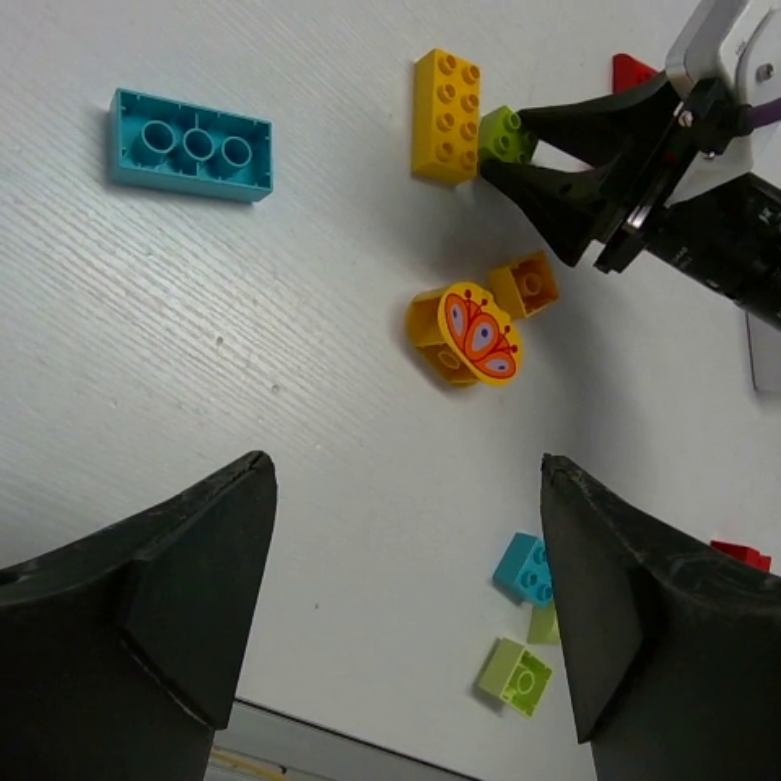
1. To reach the cyan lego located at (178, 147), which way would the butterfly need to slide across the image, right or left?
left
2. In the frame, is the cyan lego located at (178, 147) to the right or to the left of the whole long yellow brick located at (446, 129)?
left
3. In the image, does the butterfly appear up or down from the cyan lego located at (178, 147)?
down
4. To place the whole long yellow brick located at (446, 129) at the butterfly, would a person move it down or up in the picture?
down
